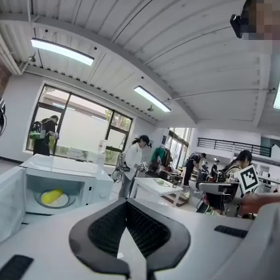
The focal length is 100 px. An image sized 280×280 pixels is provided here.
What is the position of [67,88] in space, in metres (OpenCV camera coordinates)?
(-2.287, -1.765, 2.556)

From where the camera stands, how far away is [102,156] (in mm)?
3007

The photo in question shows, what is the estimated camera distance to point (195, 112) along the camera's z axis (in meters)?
3.06

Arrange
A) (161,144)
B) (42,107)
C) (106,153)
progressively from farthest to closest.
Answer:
(161,144) > (106,153) > (42,107)

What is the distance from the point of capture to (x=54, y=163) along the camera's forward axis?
42.4cm

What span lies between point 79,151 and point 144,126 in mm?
2887

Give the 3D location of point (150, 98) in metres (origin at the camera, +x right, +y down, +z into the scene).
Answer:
(0.265, -1.010, 2.342)

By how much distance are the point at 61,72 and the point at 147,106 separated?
309.5 cm

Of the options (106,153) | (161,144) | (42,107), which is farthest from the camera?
(161,144)

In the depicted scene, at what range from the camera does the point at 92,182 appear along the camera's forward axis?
1.431 ft

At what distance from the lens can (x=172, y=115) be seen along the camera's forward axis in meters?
3.92

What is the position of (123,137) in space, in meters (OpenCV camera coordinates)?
(-0.711, -0.091, 4.288)

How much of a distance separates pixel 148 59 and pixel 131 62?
0.34m

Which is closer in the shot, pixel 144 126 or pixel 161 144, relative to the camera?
pixel 144 126

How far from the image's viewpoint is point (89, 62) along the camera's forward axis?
1.44 meters

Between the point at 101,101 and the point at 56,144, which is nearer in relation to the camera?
the point at 56,144

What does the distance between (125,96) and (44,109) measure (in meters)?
2.76

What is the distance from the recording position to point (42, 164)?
344 millimetres

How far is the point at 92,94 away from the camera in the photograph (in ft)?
10.05

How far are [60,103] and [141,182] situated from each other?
3497 mm

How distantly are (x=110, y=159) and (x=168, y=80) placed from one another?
3465 millimetres

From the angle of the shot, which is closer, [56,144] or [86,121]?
[56,144]

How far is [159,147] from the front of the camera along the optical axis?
5.04m
